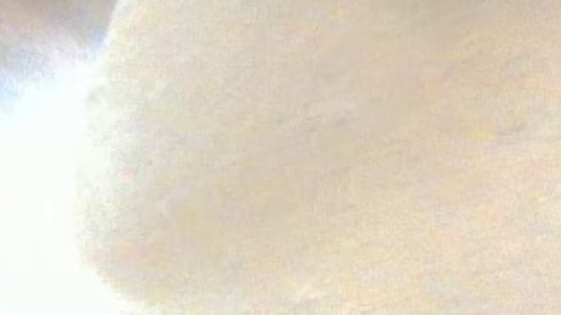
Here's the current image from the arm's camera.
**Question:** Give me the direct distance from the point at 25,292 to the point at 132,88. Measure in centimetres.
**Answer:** 32.6 cm

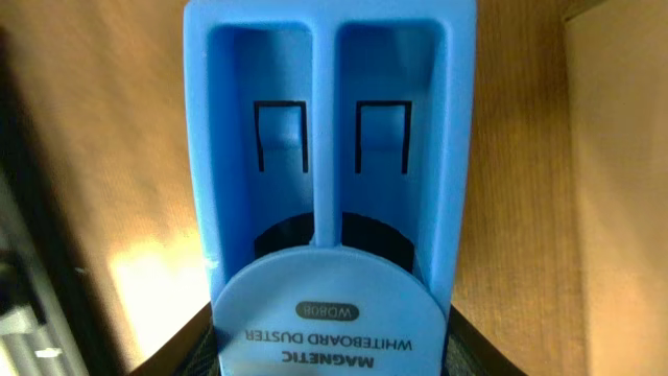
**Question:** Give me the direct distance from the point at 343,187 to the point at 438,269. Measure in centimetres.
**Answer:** 2.5 cm

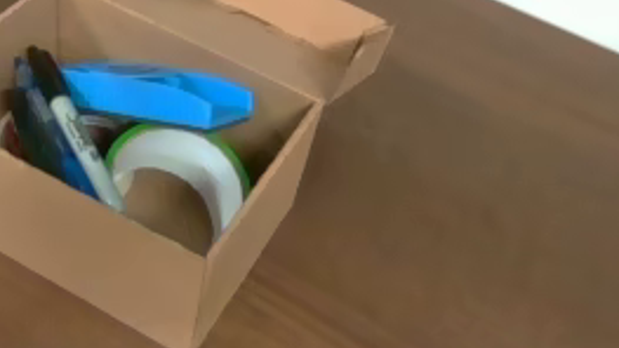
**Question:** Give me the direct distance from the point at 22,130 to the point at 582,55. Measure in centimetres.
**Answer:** 49.5 cm

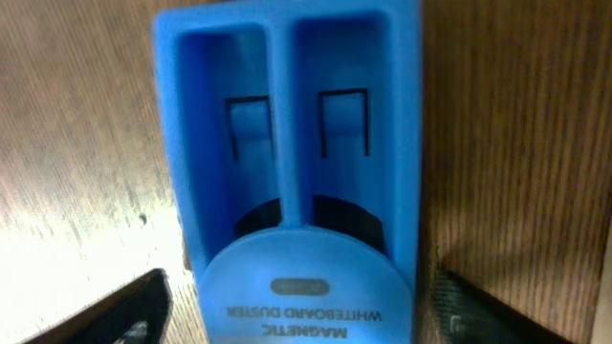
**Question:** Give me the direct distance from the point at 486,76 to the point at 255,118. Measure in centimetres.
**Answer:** 5.9 cm

